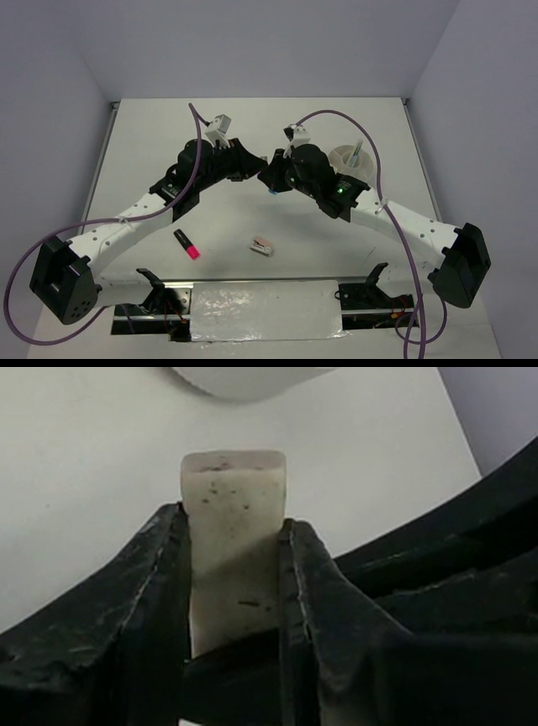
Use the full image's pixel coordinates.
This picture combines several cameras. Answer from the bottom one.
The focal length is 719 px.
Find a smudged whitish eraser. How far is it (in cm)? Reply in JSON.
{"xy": [232, 495], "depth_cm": 13.9}
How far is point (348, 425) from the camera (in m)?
0.586
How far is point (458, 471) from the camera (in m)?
0.694
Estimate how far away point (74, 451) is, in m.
0.401
